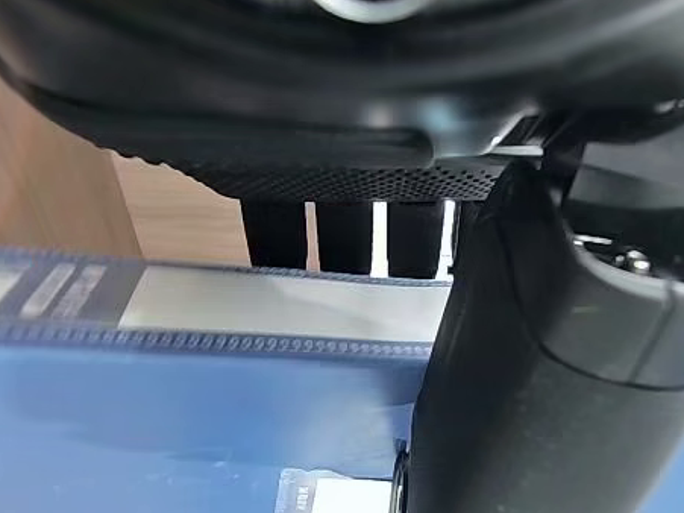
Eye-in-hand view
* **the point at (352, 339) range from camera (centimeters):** 10.4
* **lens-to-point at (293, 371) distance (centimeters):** 10.3
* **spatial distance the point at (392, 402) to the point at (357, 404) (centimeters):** 0.8
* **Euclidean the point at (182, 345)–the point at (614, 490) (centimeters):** 8.7
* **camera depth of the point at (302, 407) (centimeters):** 10.8
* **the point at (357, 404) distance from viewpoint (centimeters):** 10.5
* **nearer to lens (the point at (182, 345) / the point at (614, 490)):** point at (614, 490)
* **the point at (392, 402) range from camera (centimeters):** 10.3
